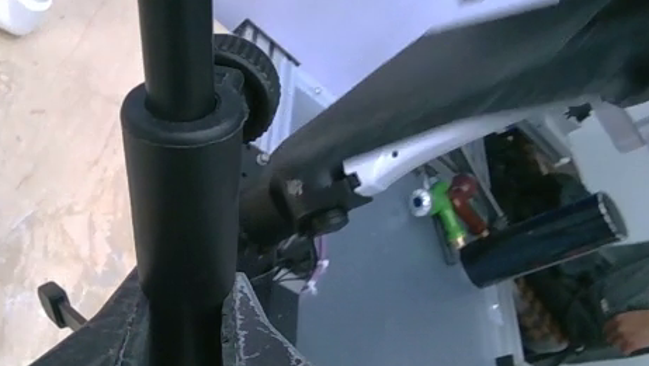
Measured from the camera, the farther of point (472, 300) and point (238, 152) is point (472, 300).
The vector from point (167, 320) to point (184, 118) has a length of 4 cm.
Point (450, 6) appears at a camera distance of 78 cm.
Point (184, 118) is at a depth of 9 cm.
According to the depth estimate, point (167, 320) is 11 cm from the camera.
